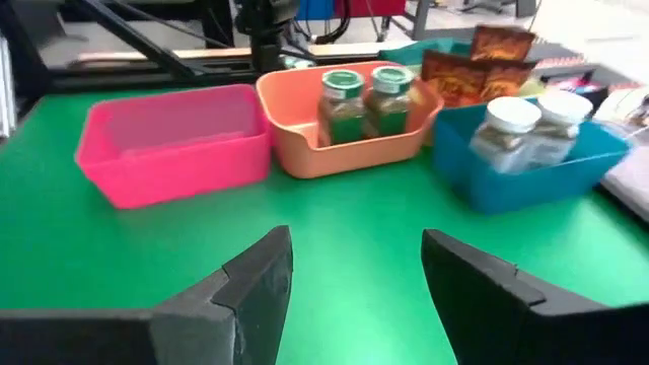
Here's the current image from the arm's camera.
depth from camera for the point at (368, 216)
The camera is 13.9 in from the point at (368, 216).
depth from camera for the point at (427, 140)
The camera is 17.2 in from the point at (427, 140).
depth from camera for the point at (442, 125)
The camera is 14.8 in from the point at (442, 125).
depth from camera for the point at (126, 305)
The camera is 10.5 in from the point at (126, 305).
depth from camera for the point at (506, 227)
The camera is 13.7 in from the point at (506, 227).
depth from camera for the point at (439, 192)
The camera is 15.1 in from the point at (439, 192).
